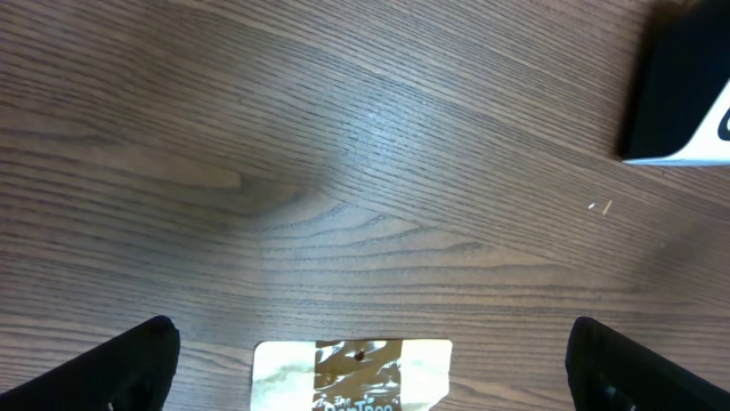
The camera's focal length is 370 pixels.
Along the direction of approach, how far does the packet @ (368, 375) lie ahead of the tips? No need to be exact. 137 millimetres
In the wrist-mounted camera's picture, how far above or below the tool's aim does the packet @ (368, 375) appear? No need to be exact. 181 millimetres down
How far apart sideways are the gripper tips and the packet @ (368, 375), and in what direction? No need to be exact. 3 millimetres right
